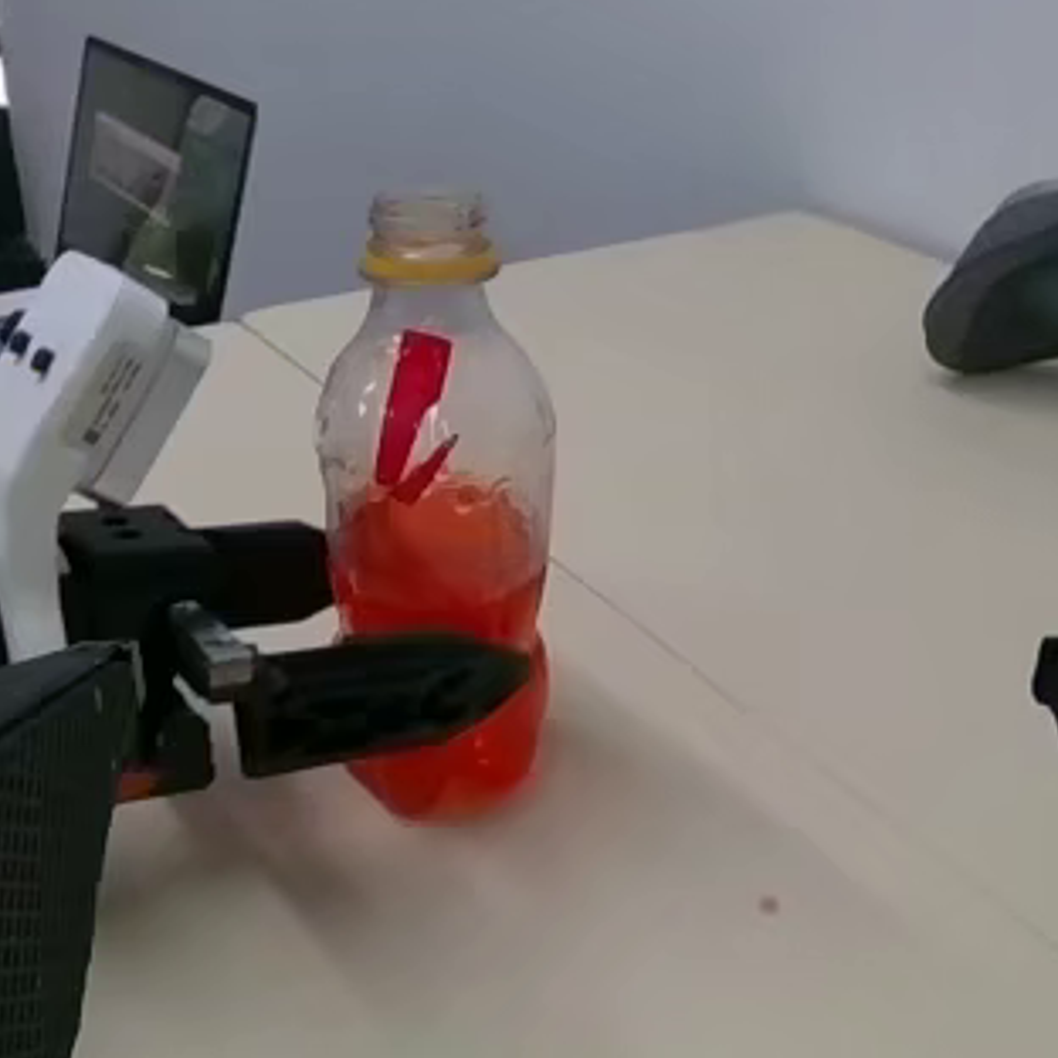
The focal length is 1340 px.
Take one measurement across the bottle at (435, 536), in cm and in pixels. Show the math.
Physical span ≈ 15.4 cm
Opposite edges: (435, 194), (435, 815)
Apparent span = 815 - 194 = 621 px
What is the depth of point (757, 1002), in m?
0.296
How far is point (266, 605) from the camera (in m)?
0.347
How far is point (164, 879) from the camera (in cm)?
32.6
